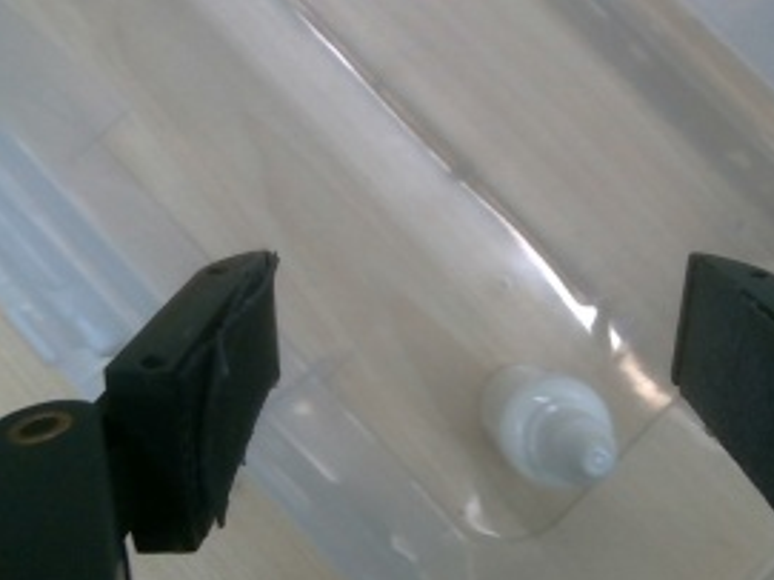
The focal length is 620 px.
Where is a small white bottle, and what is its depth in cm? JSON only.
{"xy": [546, 424], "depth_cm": 22.0}
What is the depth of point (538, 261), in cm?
22.6
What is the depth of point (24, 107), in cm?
22.9
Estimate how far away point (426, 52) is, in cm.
23.3
